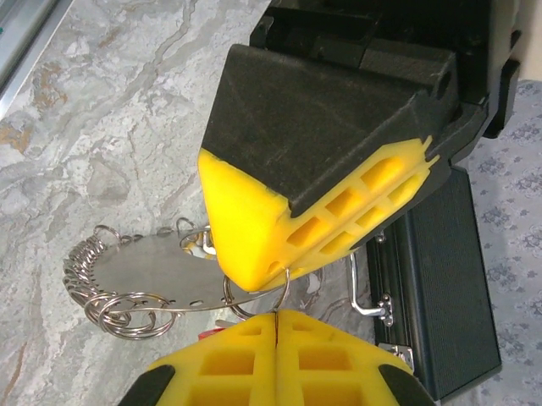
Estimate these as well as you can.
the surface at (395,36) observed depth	78mm.
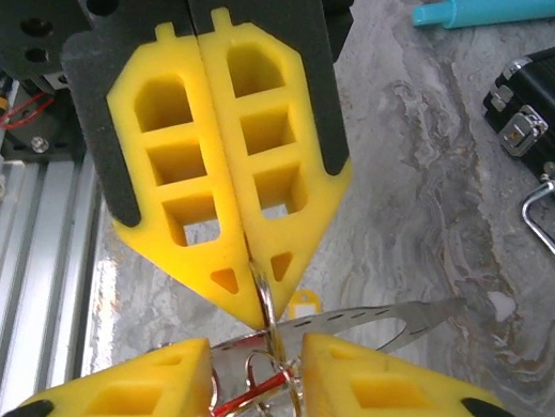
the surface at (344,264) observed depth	316mm.
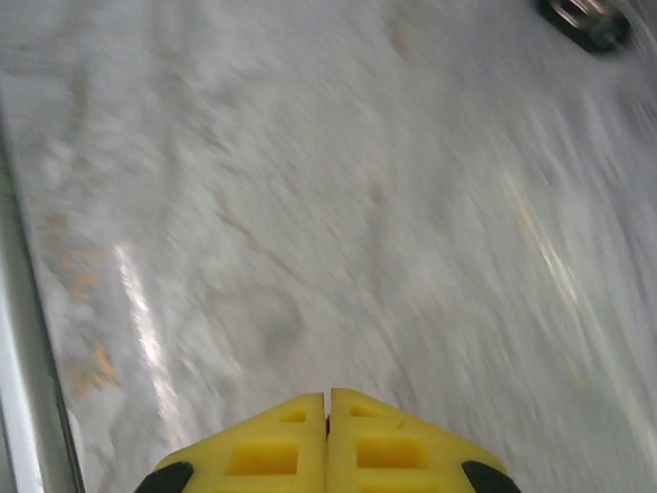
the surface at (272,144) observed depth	175mm.
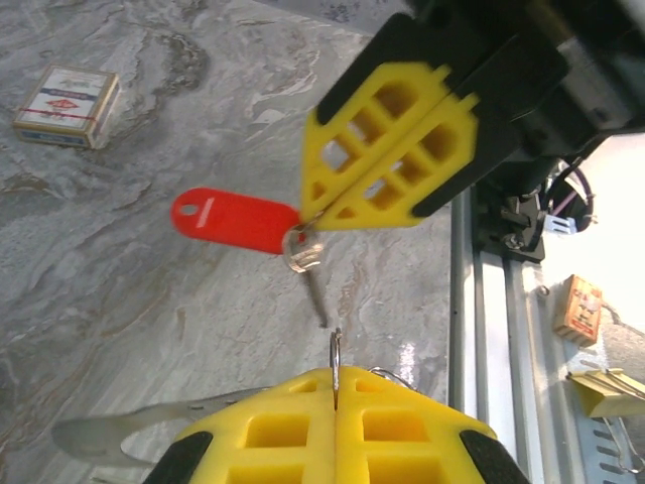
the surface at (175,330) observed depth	270mm.
